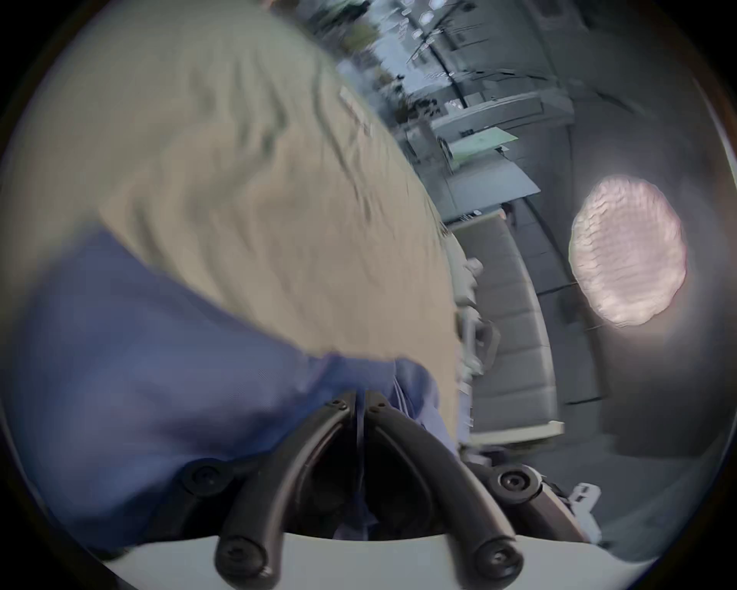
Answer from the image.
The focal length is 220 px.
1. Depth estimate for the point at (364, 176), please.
around 12.8 inches
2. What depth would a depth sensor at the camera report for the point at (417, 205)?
around 23.4 inches
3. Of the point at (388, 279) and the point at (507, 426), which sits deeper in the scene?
the point at (507, 426)
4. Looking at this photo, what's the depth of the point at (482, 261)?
around 41.6 inches
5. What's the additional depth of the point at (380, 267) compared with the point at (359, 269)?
around 1.8 inches
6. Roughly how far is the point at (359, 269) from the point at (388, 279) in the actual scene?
around 2.6 inches
